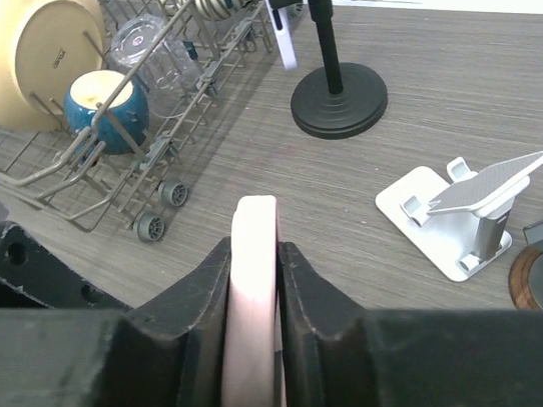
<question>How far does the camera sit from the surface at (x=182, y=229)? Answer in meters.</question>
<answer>It's roughly 0.427 meters from the lens.</answer>
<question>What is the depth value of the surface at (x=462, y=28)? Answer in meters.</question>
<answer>Estimated at 0.485 meters.</answer>
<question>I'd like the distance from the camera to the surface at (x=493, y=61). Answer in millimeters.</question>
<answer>I'd say 446 millimeters.</answer>
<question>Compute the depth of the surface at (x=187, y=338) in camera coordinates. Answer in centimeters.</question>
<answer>Looks like 5.8 centimeters.</answer>
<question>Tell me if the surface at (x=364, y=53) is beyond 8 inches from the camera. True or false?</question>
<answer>true</answer>
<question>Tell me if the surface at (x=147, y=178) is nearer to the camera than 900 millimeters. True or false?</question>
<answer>true</answer>
